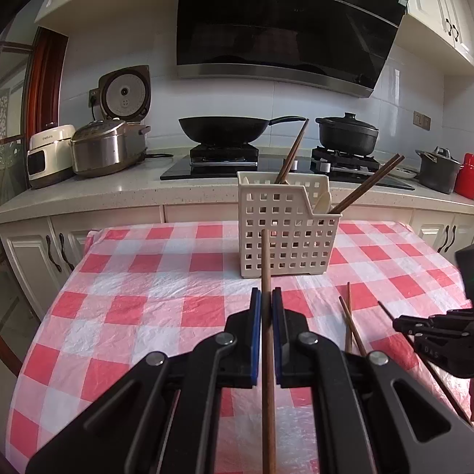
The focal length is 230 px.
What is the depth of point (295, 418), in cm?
15.8
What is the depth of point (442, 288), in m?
0.329
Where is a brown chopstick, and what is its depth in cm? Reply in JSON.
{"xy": [398, 158], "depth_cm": 23.5}
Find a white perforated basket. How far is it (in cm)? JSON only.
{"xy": [303, 236], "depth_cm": 32.0}
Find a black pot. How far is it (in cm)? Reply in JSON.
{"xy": [345, 133], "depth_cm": 67.9}
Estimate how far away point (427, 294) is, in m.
0.317
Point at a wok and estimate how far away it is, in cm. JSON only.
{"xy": [208, 130], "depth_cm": 59.6}
